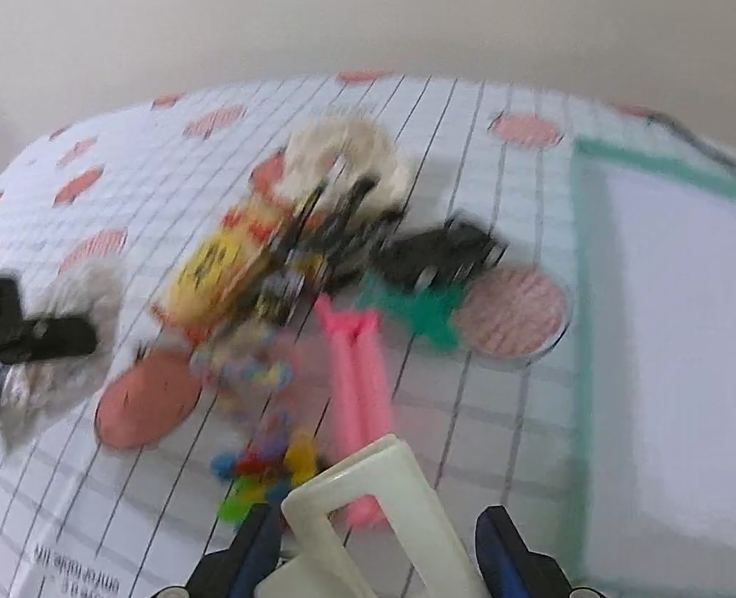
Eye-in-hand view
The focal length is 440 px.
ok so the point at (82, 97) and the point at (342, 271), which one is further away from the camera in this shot point at (82, 97)
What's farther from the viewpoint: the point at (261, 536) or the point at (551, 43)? point at (551, 43)
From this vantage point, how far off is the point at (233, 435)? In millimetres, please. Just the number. 192
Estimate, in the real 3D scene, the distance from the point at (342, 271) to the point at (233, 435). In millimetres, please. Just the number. 102
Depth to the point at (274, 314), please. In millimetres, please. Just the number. 213
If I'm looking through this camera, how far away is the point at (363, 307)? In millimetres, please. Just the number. 230
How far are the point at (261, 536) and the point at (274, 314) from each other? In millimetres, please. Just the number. 131
